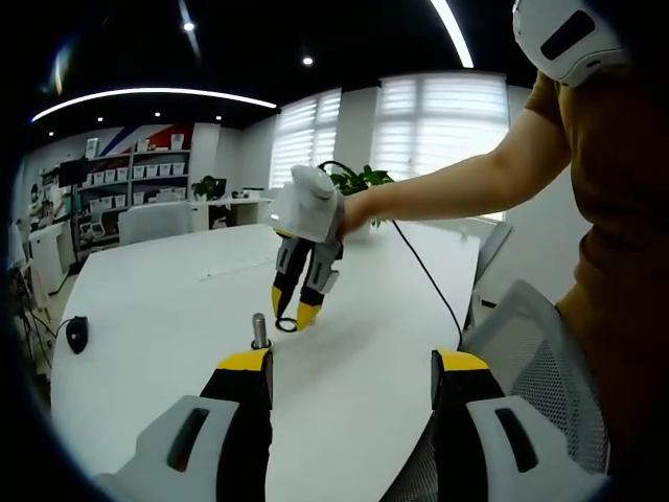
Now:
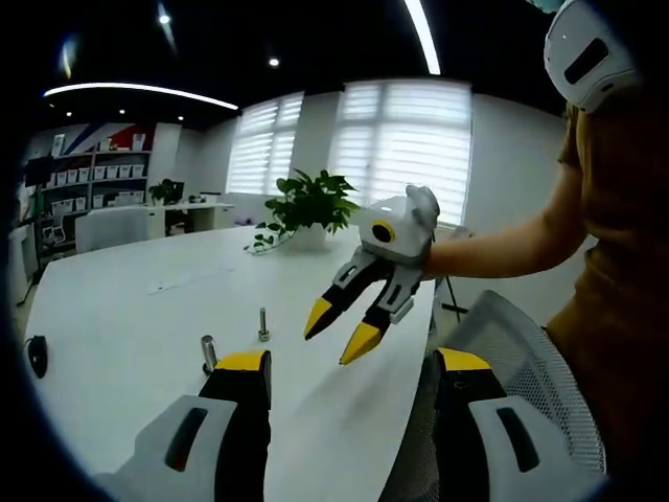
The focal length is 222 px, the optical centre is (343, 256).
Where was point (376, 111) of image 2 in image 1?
[414, 106]
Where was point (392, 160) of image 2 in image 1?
[433, 155]
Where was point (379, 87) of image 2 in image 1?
[415, 82]
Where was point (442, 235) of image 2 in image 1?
[484, 232]
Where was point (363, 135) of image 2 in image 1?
[403, 130]
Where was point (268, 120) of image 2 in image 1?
[307, 117]
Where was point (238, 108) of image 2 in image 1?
[277, 106]
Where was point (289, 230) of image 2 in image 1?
hidden
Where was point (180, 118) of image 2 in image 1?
[218, 118]
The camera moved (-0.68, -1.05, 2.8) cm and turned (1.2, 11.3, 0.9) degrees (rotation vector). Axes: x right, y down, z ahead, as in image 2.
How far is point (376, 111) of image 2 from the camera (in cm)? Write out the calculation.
Same point in image 1: (414, 106)
Lens distortion: too large to triangulate
Depth ~ 230.8 cm
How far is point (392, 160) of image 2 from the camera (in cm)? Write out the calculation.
Same point in image 1: (433, 155)
Lens distortion: too large to triangulate
Depth ~ 234.4 cm
